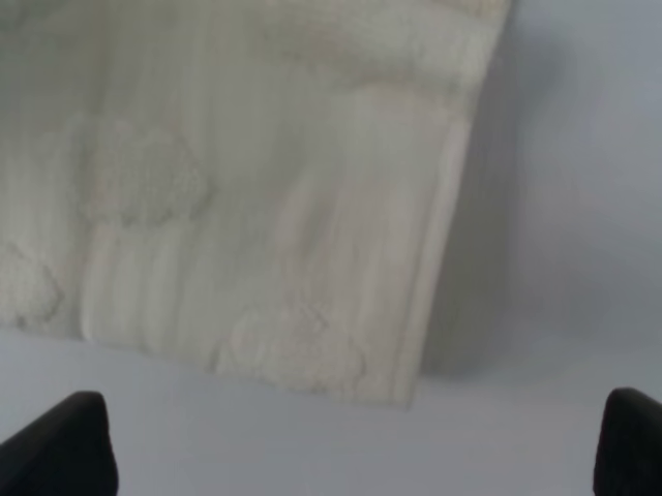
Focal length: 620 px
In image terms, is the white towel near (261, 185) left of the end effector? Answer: yes
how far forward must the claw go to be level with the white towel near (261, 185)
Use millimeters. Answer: about 74 mm
